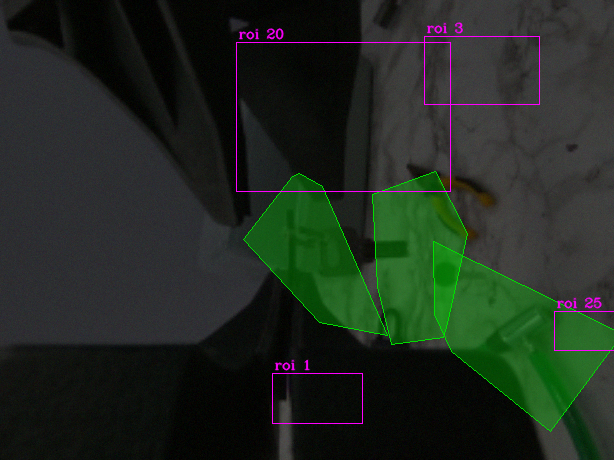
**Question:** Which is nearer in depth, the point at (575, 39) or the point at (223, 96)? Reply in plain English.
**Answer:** That would be the point at (223, 96).

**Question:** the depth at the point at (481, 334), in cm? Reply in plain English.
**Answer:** 35.9 centimeters or so.

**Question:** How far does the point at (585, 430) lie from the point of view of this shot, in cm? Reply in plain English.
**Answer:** 25.1 centimeters from the camera.

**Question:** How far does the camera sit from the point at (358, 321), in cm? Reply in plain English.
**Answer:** Looks like 55.2 centimeters.

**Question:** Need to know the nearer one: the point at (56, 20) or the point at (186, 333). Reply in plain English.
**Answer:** That would be the point at (56, 20).

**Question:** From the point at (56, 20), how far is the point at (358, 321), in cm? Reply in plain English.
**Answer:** The distance is about 49.3 centimeters.

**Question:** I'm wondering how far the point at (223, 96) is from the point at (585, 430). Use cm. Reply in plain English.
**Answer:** Estimated: 30.8 centimeters.

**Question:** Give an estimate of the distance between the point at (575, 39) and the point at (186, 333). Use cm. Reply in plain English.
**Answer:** About 71.0 centimeters, straight-line.

